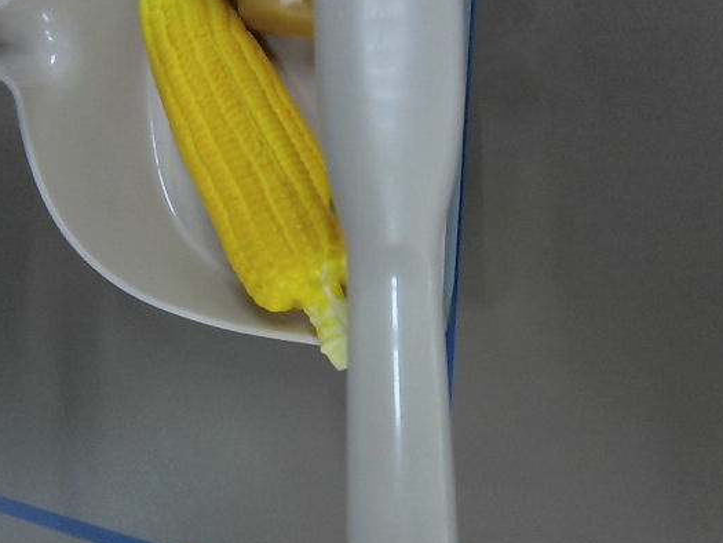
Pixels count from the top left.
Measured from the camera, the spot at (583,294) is 24.3 cm away.
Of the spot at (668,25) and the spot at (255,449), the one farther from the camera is the spot at (255,449).
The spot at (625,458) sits 24.1 cm from the camera.
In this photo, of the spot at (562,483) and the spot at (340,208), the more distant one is the spot at (562,483).
